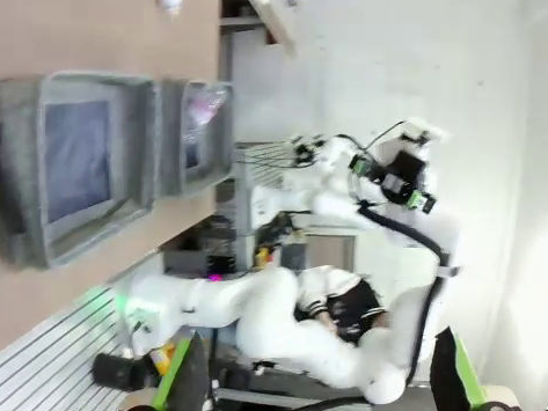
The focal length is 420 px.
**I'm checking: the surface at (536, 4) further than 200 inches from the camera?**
Nope

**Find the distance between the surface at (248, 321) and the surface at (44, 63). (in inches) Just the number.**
24.7

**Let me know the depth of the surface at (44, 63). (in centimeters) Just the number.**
47.4

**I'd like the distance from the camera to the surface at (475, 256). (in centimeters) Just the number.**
329.1

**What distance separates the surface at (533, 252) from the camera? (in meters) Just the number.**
2.690

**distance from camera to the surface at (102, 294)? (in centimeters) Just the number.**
87.5

